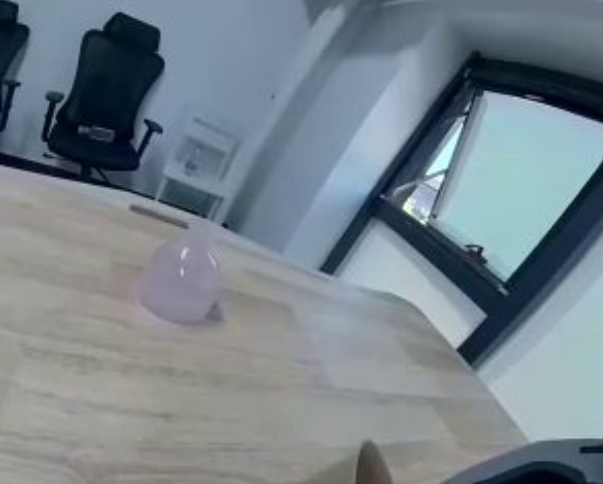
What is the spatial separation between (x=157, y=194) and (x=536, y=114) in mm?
2034

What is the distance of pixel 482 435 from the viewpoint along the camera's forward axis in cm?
38.0

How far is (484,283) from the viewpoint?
0.979m

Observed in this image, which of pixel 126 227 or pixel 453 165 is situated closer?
pixel 126 227

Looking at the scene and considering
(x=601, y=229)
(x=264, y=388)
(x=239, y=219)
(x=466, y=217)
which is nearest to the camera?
(x=264, y=388)

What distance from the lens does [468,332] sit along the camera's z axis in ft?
3.209

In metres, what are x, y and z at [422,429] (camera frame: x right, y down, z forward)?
(0.153, 0.230, 0.322)

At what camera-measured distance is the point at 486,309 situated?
3.036ft

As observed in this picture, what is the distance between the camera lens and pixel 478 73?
1.364 m

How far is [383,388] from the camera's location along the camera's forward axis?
0.365 m

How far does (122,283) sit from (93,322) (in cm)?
7.1

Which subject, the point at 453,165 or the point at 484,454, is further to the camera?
the point at 453,165

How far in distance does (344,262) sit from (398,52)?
109.2 centimetres

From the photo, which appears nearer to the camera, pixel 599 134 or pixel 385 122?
pixel 599 134

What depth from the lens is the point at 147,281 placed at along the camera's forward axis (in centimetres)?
28.8

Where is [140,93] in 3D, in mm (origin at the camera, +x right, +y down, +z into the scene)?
(-981, -955, 1881)

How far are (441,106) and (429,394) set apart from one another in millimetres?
1493

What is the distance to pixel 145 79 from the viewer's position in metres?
1.867

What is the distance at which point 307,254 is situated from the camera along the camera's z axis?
166.5cm

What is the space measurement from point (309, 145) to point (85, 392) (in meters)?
1.766

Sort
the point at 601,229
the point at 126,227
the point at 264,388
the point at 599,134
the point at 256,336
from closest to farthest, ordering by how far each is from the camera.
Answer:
the point at 264,388
the point at 256,336
the point at 126,227
the point at 601,229
the point at 599,134

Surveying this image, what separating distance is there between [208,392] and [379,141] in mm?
1484

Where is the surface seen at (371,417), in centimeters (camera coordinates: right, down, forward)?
(7.6, 19.1, 29.9)
